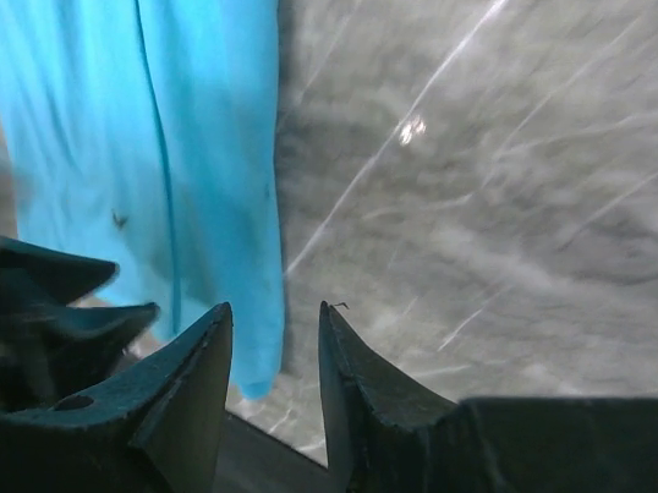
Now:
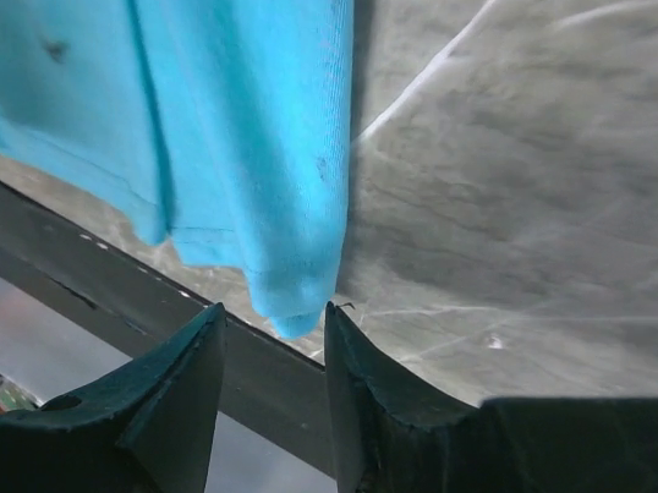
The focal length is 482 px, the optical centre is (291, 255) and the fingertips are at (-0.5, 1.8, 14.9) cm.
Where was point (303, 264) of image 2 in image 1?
[259, 345]
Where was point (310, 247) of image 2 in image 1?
[263, 333]
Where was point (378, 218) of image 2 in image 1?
[302, 317]
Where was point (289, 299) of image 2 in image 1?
[250, 370]
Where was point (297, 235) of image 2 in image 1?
[256, 327]
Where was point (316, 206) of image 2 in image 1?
[266, 308]
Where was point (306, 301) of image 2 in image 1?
[261, 372]
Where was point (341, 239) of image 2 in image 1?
[281, 330]
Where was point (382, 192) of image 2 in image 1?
[302, 301]
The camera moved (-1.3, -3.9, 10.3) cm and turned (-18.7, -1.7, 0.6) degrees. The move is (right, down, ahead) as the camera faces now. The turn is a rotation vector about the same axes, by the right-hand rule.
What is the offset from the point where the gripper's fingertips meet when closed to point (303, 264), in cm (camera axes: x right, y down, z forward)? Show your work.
Match in image 1: (259, 345)
Lens distortion: small
Without the rotation = (259, 345) rotated by (18.7, 1.7, -0.6) degrees = (274, 186)
Parallax in y = 186 - 264 = -78 px
Pixels from centre = 186 - 255 = -69 px
Depth = (focal length × move down - pixels from centre × move ahead) / parallax = (482 × (-3.9) - (-69) × 10.3) / (-78) = (-1879.8 - (-710.7)) / (-78) = -1169.1 / (-78) = 15.0 cm
Right of the camera = (x - centre x) × depth / focal length = (303 - 291) × 15.0 / 482 = 0.4 cm
Down from the camera = (y - centre y) × depth / focal length = (264 - 255) × 15.0 / 482 = 0.3 cm
From the fingertips = (right, down, depth) - fingertips = (0.4, 0.3, 15.0) - (-0.5, 1.8, 14.9) = (0.9, -1.5, 0.1) cm
If I closed now, would that point be between the fingertips? maybe
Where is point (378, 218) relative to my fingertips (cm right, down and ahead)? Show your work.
Match in image 1: (302, 317)
Lens distortion: small
Without the rotation = (302, 317) rotated by (18.7, 1.7, -0.6) degrees = (316, 158)
Parallax in x = 316 - 378 = -62 px
Pixels from centre = 316 - 291 = 25 px
Depth = (focal length × move right - pixels from centre × move ahead) / parallax = (482 × (-1.3) - 25 × 10.3) / (-62) = (-626.6 - 257.5) / (-62) = -884.1 / (-62) = 14.3 cm
Right of the camera = (x - centre x) × depth / focal length = (378 - 291) × 14.3 / 482 = 2.6 cm
Down from the camera = (y - centre y) × depth / focal length = (218 - 255) × 14.3 / 482 = -1.1 cm
From the fingertips = (right, down, depth) - fingertips = (2.6, -1.1, 14.3) - (-0.5, 1.8, 14.9) = (3.1, -2.9, -0.6) cm
If I closed now, would that point be between the fingertips? no
